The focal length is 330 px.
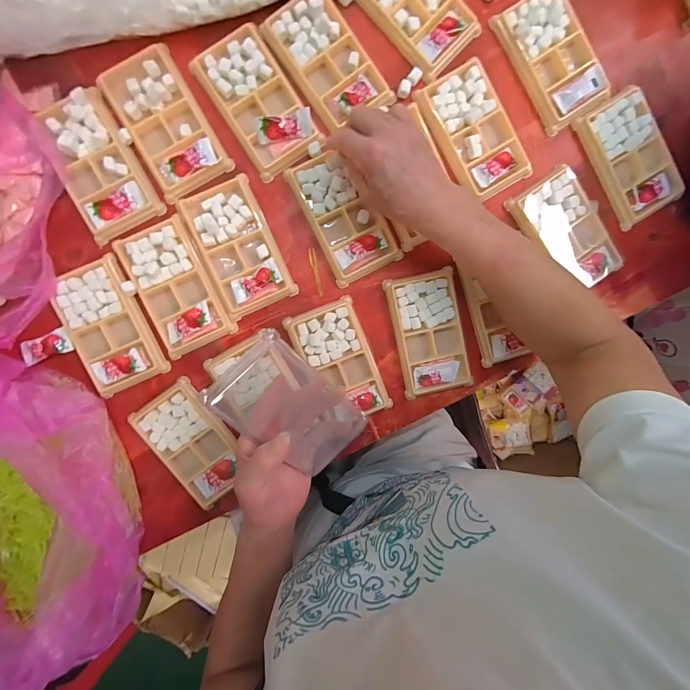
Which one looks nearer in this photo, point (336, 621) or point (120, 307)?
point (336, 621)

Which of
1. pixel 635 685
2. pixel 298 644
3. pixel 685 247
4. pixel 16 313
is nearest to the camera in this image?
pixel 635 685

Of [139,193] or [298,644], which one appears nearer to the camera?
[298,644]

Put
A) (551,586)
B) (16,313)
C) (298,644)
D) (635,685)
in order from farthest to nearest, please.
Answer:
(16,313) → (298,644) → (551,586) → (635,685)

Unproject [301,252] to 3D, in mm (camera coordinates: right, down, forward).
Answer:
(-49, -105, 369)

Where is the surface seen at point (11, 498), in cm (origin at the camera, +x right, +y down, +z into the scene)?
(-35.3, 16.3, 34.7)

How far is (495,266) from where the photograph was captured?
0.296 m

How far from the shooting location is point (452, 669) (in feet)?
0.575

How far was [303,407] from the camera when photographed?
29.9 centimetres

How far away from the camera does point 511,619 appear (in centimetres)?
18.3

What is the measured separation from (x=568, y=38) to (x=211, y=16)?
1.232 ft

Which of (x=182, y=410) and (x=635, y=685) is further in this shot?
(x=182, y=410)

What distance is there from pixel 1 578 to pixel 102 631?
0.413 ft

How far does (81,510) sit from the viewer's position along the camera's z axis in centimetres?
33.9

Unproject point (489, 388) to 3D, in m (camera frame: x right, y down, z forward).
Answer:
(0.364, 0.111, 0.825)

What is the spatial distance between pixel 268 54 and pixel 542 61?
0.975 ft

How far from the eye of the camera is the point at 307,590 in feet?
0.866

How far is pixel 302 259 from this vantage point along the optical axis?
0.369m

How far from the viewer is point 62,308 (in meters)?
0.349

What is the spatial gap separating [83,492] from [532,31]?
678 mm

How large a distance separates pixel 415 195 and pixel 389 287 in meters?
0.101

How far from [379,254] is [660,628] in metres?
0.333

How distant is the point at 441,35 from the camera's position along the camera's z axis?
1.120 feet
